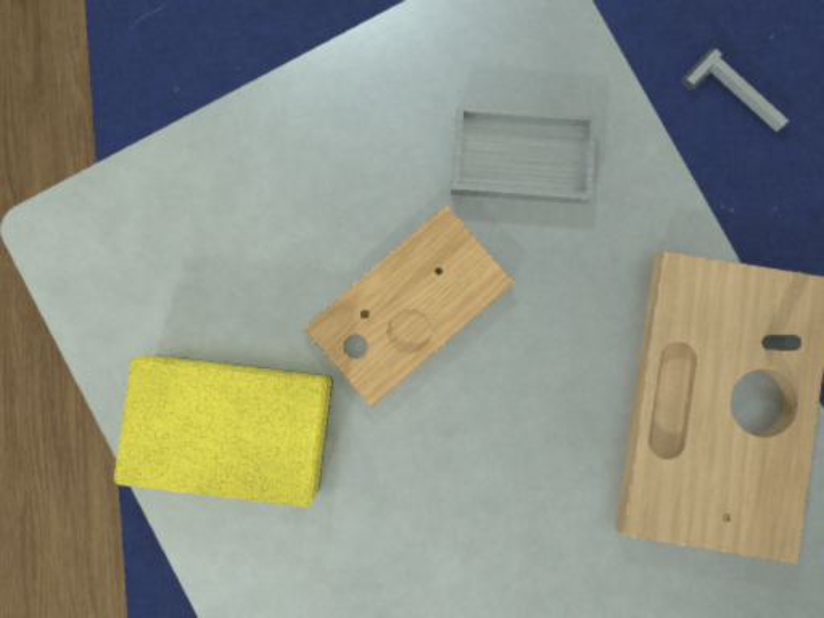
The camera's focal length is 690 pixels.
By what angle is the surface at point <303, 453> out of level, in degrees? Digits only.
0
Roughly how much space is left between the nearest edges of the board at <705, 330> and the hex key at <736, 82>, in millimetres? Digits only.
84
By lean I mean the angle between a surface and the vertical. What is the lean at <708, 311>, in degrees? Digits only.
90
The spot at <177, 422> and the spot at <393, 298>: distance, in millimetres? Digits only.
136
